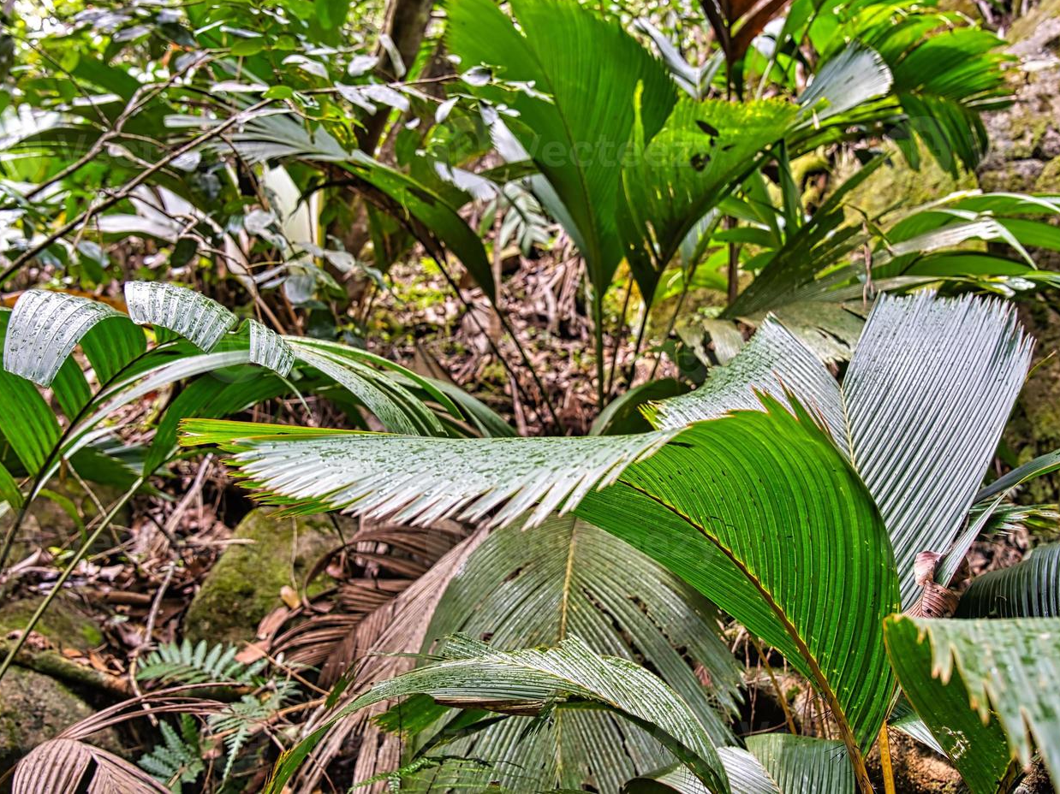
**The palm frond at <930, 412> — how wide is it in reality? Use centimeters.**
~23.7 centimeters

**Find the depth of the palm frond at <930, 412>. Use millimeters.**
~1317 millimeters

